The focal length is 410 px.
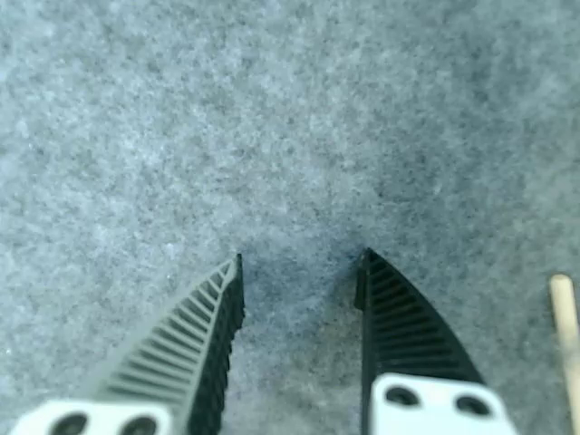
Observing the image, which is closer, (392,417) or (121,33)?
(392,417)

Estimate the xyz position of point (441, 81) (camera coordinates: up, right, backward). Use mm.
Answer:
(34, 37, -101)

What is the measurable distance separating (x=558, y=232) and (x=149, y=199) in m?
0.115

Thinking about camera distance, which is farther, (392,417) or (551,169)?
(551,169)

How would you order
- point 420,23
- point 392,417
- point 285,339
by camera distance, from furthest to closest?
point 285,339, point 420,23, point 392,417

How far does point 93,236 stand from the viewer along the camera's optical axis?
114 millimetres

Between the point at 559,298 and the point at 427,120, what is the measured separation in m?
0.069

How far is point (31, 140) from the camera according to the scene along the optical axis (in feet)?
0.349

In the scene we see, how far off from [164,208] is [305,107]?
47mm

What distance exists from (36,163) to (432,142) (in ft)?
0.339

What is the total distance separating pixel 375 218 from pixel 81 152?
0.080 meters

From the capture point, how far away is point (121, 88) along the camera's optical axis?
4.09 inches

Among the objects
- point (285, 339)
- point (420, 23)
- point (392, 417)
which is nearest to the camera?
point (392, 417)

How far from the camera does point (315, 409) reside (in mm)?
131

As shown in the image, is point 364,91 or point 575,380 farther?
point 575,380

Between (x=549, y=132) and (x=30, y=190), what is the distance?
5.42 inches

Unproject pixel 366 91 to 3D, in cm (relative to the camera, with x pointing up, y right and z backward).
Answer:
(3.2, 1.9, -10.2)

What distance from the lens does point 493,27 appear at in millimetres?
97

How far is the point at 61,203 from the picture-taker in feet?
0.363

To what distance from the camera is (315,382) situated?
0.419ft

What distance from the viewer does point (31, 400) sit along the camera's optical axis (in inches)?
5.01

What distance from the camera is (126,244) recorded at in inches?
4.52

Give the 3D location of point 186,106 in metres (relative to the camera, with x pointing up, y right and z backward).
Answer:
(0.029, -0.027, -0.105)
